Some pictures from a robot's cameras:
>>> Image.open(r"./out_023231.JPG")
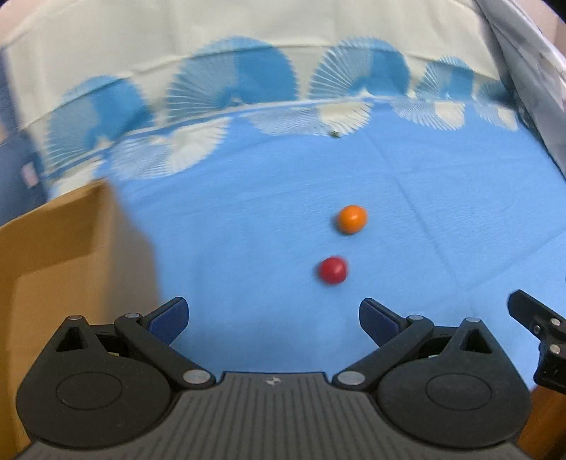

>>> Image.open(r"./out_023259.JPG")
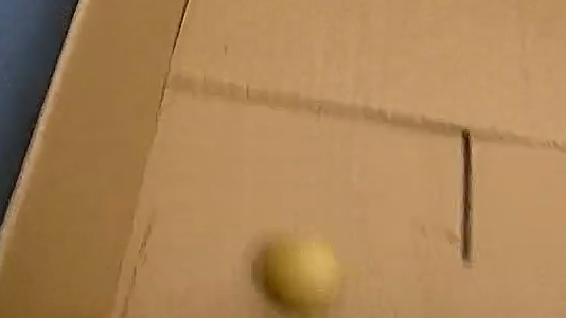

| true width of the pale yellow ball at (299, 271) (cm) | 3 |
